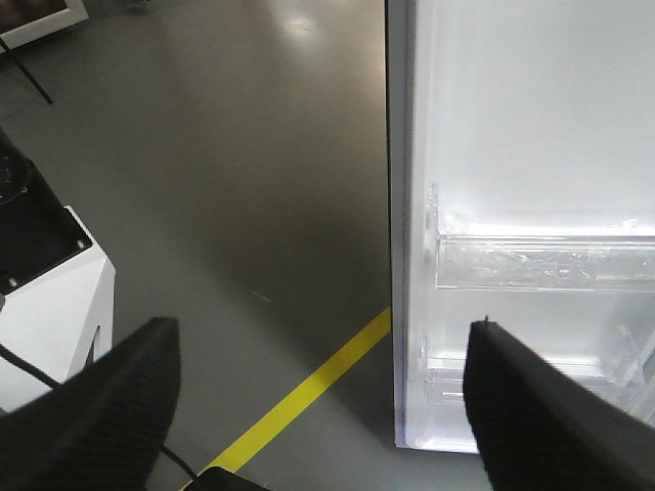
viewer distance to point [25, 456]: 0.06m.
camera-nearest of point [239, 223] and point [511, 122]: Point [511, 122].
spatial distance point [121, 136] to point [170, 148]: 0.28m.
point [170, 148] observed depth: 2.10m.
